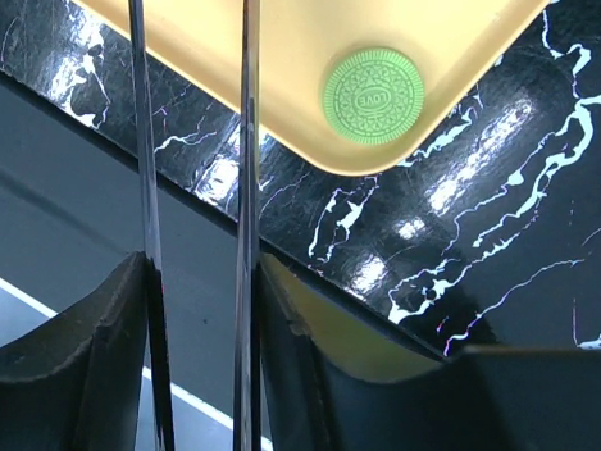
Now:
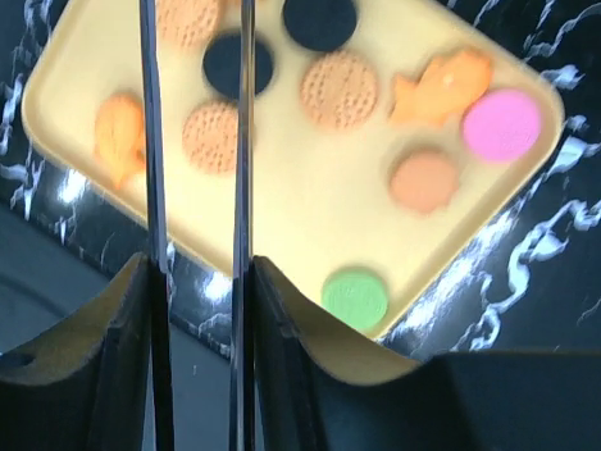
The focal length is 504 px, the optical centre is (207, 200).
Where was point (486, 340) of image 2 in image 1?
[566, 157]
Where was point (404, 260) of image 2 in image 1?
[450, 32]
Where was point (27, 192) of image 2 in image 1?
out of view
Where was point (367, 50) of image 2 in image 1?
out of view
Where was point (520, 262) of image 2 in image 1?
out of view
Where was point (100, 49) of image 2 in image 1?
out of view
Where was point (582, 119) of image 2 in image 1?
out of view
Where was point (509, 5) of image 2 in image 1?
out of view
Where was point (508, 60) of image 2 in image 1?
out of view
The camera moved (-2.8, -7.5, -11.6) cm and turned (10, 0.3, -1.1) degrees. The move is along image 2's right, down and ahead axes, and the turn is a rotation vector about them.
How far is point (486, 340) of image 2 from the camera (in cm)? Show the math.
Match in image 1: (566, 157)
Lens distortion: small
Without the rotation = (566, 157) rotated by (-10, -0.3, 1.1) degrees = (563, 252)
Parallax in y = 252 - 340 = -88 px
Pixels from centre = 252 - 200 = 52 px
Depth = (focal length · move down - pixels from centre · move ahead) / parallax = (504 · (-7.5) - 52 · (-11.6)) / (-88) = (-3780 - (-603.2)) / (-88) = -3176.8 / (-88) = 36.1 cm
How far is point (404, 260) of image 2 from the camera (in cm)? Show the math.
Match in image 1: (450, 32)
Lens distortion: small
Without the rotation = (450, 32) rotated by (-10, -0.3, 1.1) degrees = (439, 130)
Parallax in y = 130 - 260 = -130 px
Pixels from centre = 130 - 200 = -70 px
Depth = (focal length · move down - pixels from centre · move ahead) / parallax = (504 · (-7.5) - (-70) · (-11.6)) / (-130) = (-3780 - 812) / (-130) = -4592 / (-130) = 35.3 cm
